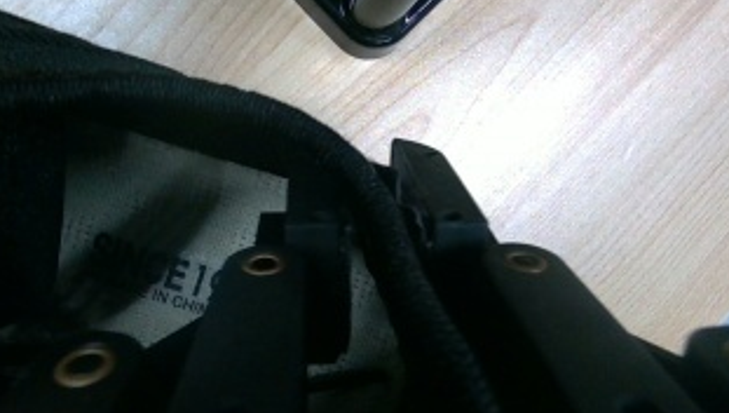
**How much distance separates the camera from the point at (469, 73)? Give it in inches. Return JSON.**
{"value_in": 6.5}

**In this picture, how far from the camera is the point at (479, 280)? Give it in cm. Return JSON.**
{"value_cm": 7.9}

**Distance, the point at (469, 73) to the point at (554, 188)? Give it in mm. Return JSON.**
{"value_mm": 47}

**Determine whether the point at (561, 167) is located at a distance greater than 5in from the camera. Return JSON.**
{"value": true}

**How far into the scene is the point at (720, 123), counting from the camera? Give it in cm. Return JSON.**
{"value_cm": 18.6}

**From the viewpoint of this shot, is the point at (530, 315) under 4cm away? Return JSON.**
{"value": false}

